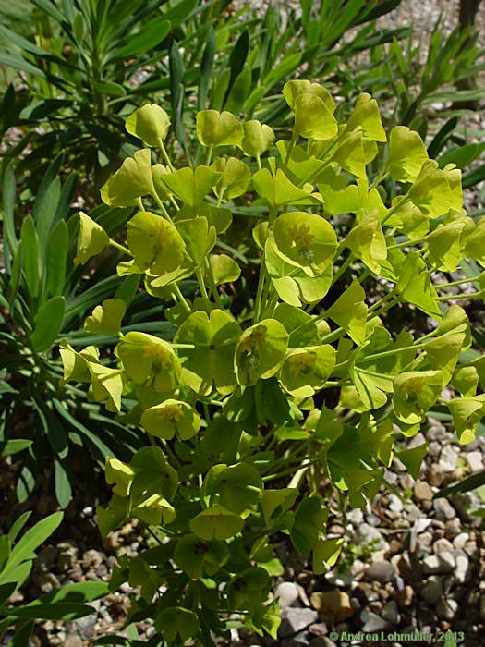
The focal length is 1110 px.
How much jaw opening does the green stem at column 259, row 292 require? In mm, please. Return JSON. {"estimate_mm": 2}
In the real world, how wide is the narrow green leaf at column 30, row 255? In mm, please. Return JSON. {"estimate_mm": 7}
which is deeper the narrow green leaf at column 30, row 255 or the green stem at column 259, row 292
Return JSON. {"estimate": "narrow green leaf"}
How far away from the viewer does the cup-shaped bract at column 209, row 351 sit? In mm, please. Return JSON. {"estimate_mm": 388}
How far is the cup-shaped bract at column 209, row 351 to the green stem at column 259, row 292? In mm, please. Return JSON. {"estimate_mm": 32}
